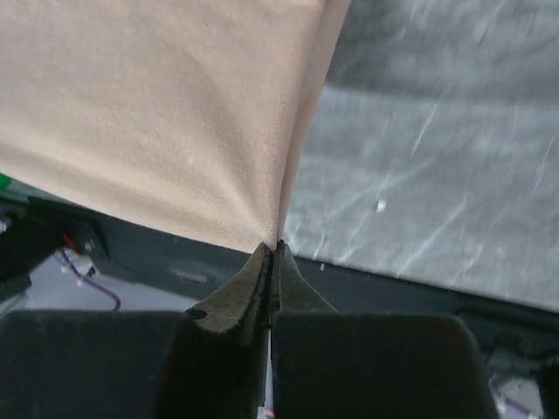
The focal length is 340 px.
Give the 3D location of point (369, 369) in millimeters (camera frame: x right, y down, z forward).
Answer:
(7, 14, 30)

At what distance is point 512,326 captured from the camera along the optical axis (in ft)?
0.906

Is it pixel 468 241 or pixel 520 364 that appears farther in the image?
pixel 520 364

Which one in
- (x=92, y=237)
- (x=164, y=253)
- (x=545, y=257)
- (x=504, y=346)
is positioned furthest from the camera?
(x=92, y=237)

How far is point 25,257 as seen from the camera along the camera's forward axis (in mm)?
419

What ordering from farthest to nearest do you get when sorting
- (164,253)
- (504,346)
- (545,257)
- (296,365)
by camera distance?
1. (164,253)
2. (504,346)
3. (545,257)
4. (296,365)

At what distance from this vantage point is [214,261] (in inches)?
14.93

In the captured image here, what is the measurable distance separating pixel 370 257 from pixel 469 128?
5.24 inches

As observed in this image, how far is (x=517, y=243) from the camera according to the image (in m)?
0.235

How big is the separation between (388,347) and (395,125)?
0.205m

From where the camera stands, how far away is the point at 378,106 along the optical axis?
213mm

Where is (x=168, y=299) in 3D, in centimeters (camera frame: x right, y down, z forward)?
(-16.7, 13.0, 48.2)

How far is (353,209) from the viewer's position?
0.885ft

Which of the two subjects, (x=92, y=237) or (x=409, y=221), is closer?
(x=409, y=221)

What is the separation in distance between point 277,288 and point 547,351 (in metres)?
0.290

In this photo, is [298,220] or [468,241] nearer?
[468,241]

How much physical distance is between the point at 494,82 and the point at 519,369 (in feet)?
0.833

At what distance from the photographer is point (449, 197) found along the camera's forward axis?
23.4 cm

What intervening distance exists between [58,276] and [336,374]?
0.682m

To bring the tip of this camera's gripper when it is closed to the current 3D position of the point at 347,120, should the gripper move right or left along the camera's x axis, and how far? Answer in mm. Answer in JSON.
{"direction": "right", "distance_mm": 45}

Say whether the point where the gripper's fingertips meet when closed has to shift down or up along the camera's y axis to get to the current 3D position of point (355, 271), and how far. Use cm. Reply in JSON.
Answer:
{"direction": "down", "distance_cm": 3.9}

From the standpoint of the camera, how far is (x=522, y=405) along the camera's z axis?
1.103 feet

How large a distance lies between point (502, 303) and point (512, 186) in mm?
112

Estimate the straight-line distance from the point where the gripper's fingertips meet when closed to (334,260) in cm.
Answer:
17.3

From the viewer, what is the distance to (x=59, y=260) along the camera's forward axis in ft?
1.769

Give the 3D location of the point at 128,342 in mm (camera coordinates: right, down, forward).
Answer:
(-15, 13, 32)

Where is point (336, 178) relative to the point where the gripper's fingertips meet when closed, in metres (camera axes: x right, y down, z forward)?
(0.043, -0.040, 0.108)
